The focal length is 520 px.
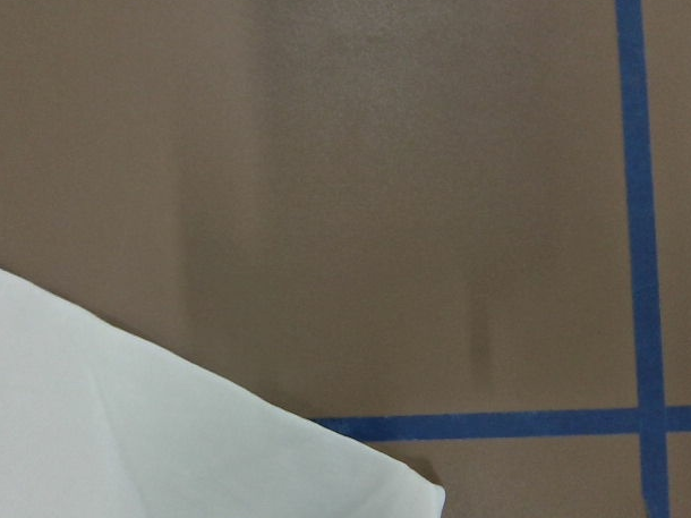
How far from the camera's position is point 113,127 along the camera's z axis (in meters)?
0.218

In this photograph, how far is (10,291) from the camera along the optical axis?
22.0 centimetres

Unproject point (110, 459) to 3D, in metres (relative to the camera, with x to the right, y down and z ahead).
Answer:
(-0.097, 0.083, 0.217)

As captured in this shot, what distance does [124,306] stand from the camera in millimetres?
218

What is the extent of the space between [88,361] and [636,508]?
0.227 meters

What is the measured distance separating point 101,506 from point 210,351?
7.9 cm

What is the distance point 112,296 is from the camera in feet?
0.718

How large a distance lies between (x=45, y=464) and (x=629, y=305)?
246 mm

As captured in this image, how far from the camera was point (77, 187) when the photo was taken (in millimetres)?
219

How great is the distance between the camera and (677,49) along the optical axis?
0.667 feet

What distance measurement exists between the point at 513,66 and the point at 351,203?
3.31 inches

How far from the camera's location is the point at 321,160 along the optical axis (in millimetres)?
213

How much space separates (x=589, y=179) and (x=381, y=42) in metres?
0.099

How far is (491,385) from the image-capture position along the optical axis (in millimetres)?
208

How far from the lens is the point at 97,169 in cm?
21.9

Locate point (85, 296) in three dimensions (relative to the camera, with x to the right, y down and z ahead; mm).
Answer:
(-109, 16, 219)

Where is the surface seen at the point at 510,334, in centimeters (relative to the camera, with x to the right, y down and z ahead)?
(6.5, 3.0, 20.8)
